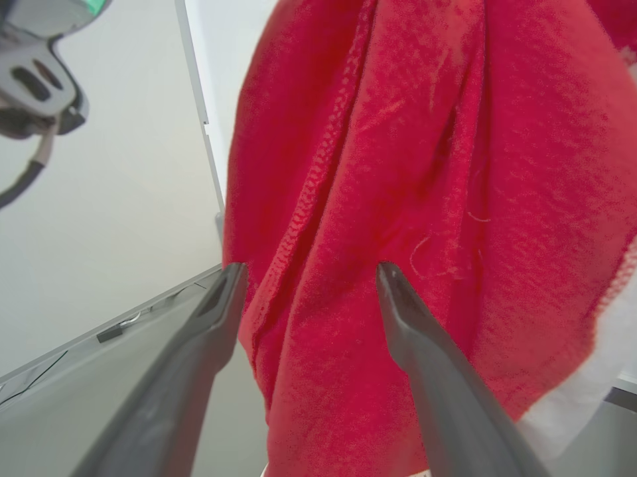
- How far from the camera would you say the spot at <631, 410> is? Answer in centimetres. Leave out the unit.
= 51.3
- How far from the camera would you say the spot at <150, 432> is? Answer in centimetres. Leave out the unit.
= 5.8
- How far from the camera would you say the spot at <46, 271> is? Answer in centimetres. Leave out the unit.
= 62.4
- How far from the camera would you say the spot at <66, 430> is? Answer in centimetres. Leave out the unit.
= 57.0
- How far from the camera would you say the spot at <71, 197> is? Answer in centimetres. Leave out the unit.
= 63.4
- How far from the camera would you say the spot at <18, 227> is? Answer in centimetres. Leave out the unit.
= 58.0
